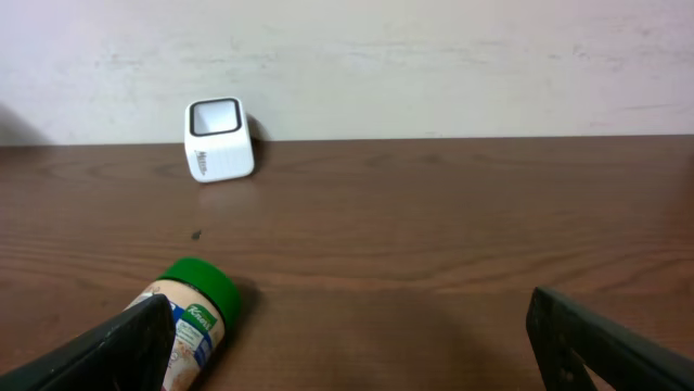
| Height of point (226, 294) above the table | 4.6 cm |
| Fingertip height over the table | 16.0 cm |
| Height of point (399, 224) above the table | 0.0 cm |
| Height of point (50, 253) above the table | 0.0 cm |
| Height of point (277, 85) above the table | 9.5 cm |
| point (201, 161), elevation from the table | 3.5 cm |
